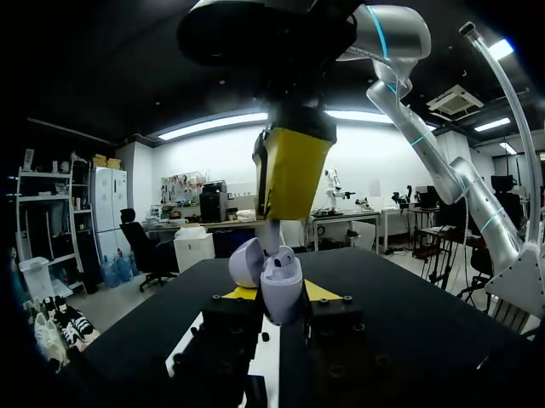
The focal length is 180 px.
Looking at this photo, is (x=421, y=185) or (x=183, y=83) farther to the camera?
(x=421, y=185)

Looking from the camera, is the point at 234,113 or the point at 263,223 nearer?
the point at 263,223

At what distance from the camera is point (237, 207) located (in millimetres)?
3040

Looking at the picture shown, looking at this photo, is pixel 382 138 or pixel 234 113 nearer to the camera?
pixel 234 113

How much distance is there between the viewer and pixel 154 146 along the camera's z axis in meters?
3.101

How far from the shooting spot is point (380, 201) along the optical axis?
100.81 inches

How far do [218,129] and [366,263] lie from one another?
3564 millimetres

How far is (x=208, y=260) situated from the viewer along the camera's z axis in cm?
68.0

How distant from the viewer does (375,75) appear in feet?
7.340

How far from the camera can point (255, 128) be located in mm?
3134

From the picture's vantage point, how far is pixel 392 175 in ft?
10.202

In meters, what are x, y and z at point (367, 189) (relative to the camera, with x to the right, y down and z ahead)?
(1.552, -0.472, 3.119)

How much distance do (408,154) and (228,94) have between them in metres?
3.855

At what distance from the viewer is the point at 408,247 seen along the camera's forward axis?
8.953 feet

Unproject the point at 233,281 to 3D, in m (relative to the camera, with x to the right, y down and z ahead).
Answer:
(-0.144, 0.191, 0.469)

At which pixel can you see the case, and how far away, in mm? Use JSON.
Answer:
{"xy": [281, 293], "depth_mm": 102}

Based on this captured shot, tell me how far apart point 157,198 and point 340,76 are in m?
4.332

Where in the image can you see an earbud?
[284,253]

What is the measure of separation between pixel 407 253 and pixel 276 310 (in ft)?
10.435
